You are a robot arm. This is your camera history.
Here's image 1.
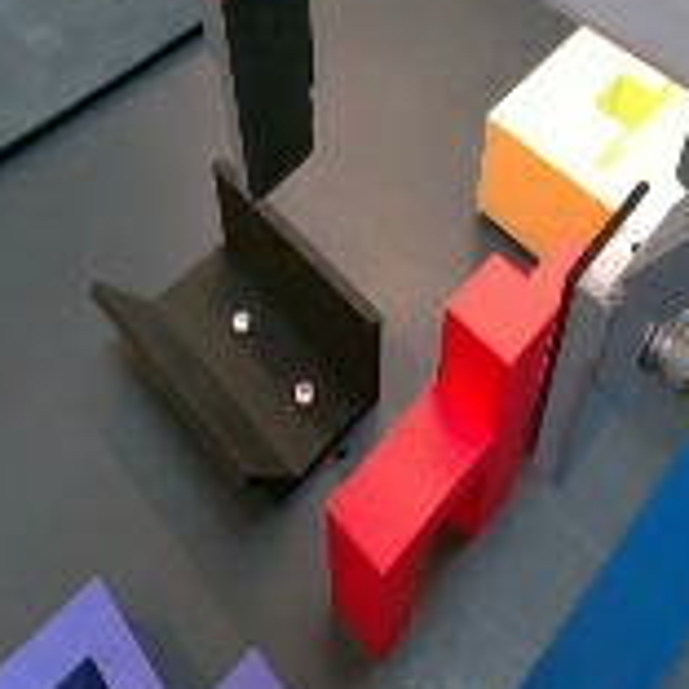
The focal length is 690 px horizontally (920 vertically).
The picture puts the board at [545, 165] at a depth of 366 millimeters.
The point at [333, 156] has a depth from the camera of 450 millimeters.
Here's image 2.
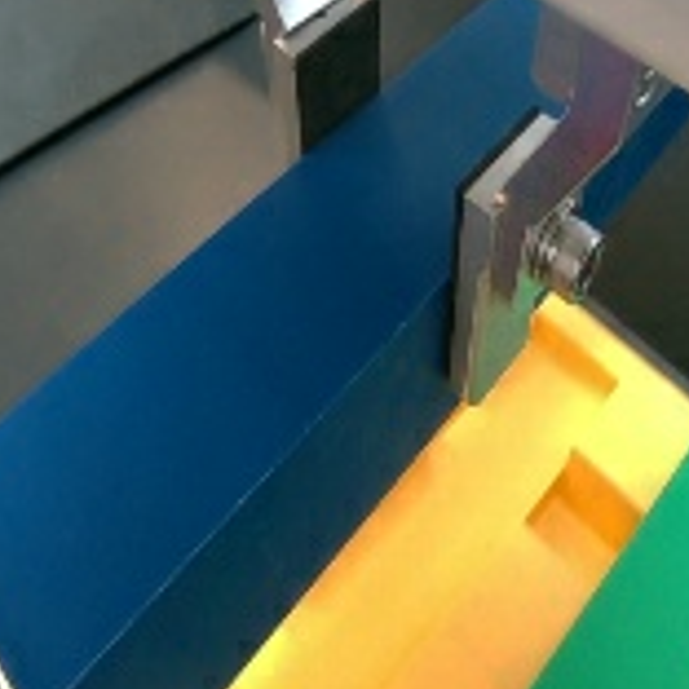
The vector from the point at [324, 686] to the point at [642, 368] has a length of 155 millimeters.
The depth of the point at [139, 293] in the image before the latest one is 396 millimeters.
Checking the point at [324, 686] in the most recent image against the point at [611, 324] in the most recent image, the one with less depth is the point at [324, 686] in the most recent image.
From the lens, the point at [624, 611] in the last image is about 187 millimeters away.
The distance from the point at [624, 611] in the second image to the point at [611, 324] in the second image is 185 millimeters.
